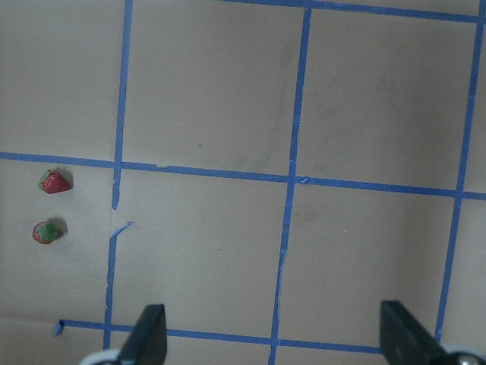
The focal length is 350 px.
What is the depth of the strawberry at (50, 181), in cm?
45.2
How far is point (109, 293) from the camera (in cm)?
50.8
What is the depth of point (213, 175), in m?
0.492
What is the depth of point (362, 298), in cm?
50.6
